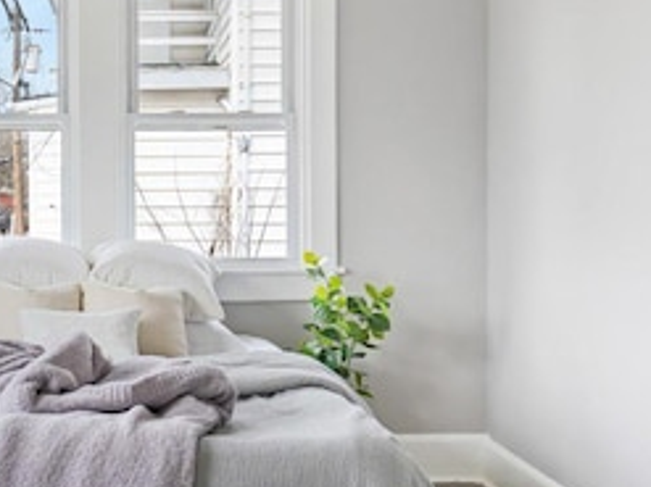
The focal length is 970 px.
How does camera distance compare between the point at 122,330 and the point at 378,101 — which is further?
the point at 378,101

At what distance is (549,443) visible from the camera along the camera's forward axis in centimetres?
382

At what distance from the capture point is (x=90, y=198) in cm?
399

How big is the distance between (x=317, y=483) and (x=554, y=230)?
191 centimetres

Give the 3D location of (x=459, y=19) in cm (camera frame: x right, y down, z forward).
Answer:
(55, -96, 430)

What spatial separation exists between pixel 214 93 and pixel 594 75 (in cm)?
157

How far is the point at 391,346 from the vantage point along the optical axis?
4314 mm

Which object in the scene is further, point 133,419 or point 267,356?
point 267,356

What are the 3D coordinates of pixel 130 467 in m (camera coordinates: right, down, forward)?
(-0.41, 0.47, 2.02)

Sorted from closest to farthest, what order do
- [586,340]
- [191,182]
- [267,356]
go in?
[267,356]
[586,340]
[191,182]

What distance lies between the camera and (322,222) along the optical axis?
13.8 ft

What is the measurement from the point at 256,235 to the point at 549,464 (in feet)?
4.78

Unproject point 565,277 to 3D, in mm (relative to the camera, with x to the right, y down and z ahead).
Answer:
(827, 117, 3701)

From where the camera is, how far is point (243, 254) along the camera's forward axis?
4275 mm

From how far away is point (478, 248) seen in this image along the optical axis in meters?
4.37

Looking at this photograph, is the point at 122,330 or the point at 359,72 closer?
the point at 122,330

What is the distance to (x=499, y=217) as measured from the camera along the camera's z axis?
424 centimetres

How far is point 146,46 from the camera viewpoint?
164 inches

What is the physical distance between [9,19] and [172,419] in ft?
8.13

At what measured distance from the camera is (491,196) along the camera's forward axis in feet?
14.2

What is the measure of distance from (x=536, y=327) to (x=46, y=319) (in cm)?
189

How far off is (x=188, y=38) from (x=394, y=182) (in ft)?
3.56

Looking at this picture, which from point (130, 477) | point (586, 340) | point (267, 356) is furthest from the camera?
point (586, 340)
